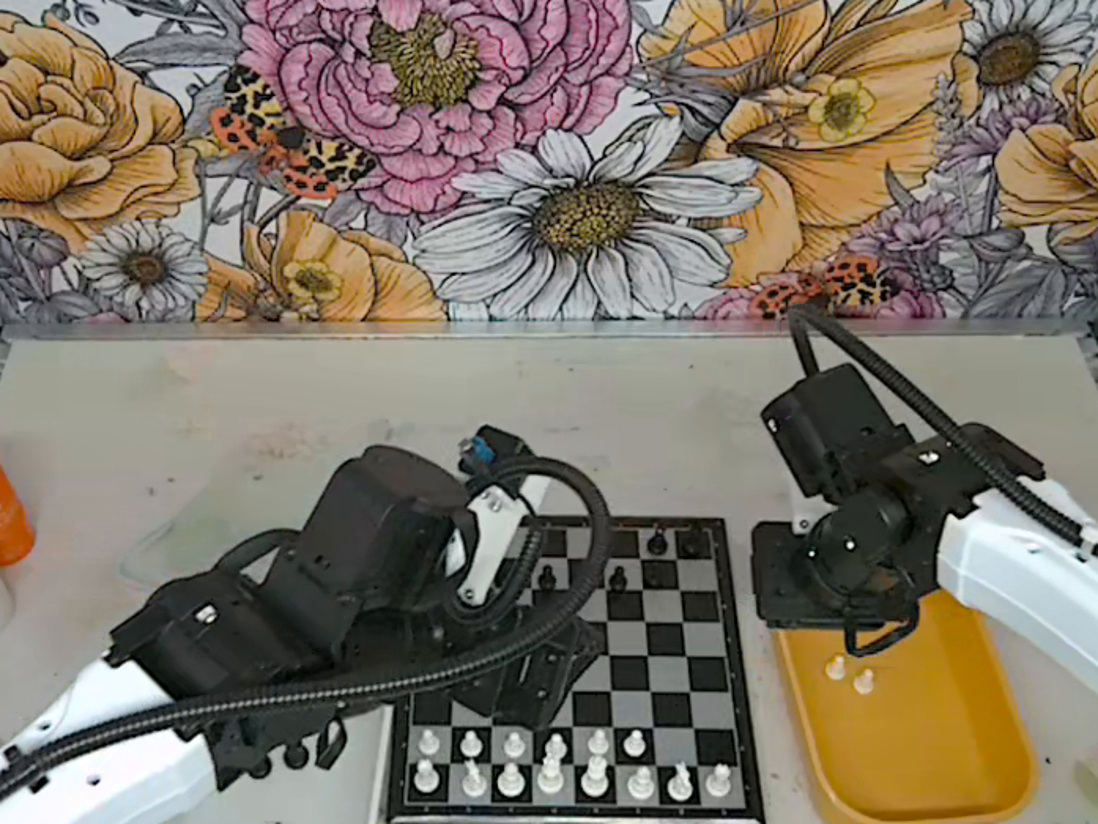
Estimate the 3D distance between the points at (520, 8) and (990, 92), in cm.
43.4
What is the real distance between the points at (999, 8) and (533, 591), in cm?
63.7
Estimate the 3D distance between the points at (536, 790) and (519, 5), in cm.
64.3
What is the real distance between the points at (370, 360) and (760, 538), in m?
0.562
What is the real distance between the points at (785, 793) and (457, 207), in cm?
61.9
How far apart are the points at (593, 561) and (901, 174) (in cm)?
76.3
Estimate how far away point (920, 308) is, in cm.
129.2
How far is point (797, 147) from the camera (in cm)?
112.1
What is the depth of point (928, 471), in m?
0.616
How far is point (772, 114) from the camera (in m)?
1.098
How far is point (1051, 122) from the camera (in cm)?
111.0
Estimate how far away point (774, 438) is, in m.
0.734
